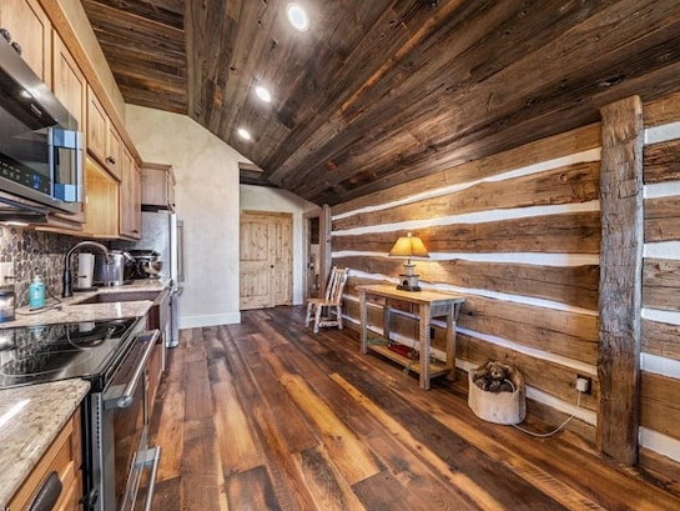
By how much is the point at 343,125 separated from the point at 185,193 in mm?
3050

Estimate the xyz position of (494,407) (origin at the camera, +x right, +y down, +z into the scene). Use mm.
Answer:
(1133, 1117, 2214)

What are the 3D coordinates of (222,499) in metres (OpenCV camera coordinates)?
(-0.61, 1.25, 1.55)

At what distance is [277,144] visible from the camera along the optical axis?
13.7 ft

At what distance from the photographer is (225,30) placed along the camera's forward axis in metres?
2.70

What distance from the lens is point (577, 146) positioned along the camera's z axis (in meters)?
2.04

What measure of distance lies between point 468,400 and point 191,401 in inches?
90.3

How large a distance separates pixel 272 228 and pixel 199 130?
2.39 meters

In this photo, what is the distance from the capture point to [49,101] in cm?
114

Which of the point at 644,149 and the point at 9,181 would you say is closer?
the point at 9,181

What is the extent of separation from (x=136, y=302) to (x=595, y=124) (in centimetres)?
327

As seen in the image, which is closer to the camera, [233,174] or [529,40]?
[529,40]

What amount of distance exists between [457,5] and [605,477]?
270cm

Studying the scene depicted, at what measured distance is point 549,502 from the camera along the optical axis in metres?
1.51

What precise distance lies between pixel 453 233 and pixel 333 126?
1.64 meters

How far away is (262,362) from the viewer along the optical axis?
132 inches

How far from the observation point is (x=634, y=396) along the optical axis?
5.61 feet

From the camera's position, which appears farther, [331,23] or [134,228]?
[134,228]

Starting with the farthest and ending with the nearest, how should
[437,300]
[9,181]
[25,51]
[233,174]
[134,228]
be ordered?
[233,174] → [134,228] → [437,300] → [25,51] → [9,181]

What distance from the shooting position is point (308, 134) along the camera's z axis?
3.55m

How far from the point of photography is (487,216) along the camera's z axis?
2.63 metres

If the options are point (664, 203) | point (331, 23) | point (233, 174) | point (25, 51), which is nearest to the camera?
point (25, 51)

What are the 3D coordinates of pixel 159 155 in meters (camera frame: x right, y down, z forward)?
(-2.78, -1.53, 4.67)
